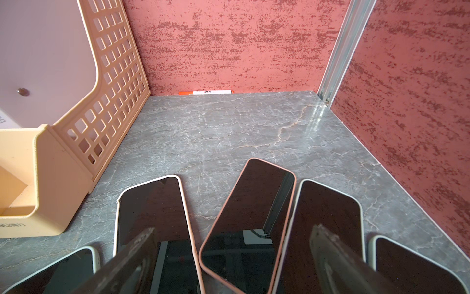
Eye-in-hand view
what's the side-to-side gap from the fingers to the phone at <67, 273>
A rough figure will do. Answer in a sentence.
Answer:
The horizontal offset in the image from the tool tip to the phone at <67, 273> is 15 centimeters left.
in my own camera frame should I move up or down so I'm pointing straight at the phone at <67, 273>
Answer in a sentence.
Answer:
Going by the hand-eye camera, the hand must shift toward the phone at <67, 273> down.
By how much should the gripper move forward to bring its tips level with the phone at <67, 273>? A rough figure will do. Answer in a sentence.
Answer:
In the pointing direction, the distance still to close between the jaws and the phone at <67, 273> is 2 centimeters.
